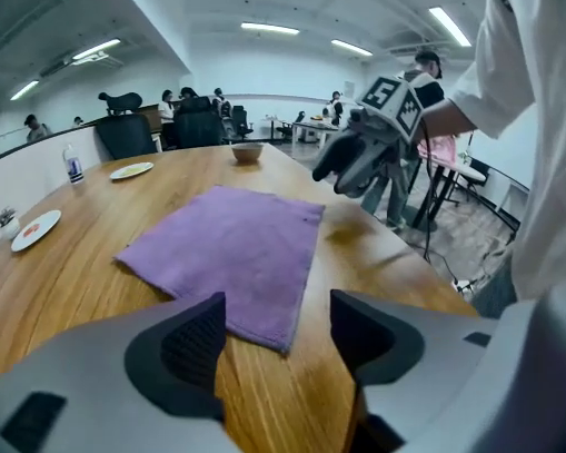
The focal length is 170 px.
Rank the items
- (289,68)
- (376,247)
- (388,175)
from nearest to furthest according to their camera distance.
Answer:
(376,247)
(388,175)
(289,68)

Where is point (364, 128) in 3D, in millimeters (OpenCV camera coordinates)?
(131, -153, 226)

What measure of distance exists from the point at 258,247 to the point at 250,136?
506.1 centimetres

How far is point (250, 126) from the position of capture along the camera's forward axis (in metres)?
4.242

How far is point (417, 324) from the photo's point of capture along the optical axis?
0.157 feet

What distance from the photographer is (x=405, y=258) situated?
0.207 metres

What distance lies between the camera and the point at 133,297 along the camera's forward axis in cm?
13.5

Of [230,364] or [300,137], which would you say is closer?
[230,364]

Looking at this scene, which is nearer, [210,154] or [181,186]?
[181,186]

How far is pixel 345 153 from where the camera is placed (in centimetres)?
26.4

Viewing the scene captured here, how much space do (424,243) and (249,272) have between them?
185.5cm

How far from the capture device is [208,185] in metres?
0.364

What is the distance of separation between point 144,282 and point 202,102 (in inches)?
80.45

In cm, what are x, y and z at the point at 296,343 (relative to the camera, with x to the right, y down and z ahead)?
(1.1, 9.7, 12.6)

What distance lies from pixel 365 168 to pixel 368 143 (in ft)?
0.141

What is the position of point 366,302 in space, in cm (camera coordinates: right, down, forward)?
(3.9, 3.6, 7.2)

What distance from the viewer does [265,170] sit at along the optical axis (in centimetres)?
45.9

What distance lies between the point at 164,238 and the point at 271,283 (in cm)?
16.6

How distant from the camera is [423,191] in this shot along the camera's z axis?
2.294m

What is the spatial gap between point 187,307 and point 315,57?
5972 mm

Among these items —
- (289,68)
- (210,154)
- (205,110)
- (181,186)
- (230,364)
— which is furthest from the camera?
(289,68)

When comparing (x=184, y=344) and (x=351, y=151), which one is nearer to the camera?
(x=184, y=344)

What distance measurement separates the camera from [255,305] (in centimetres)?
14.9
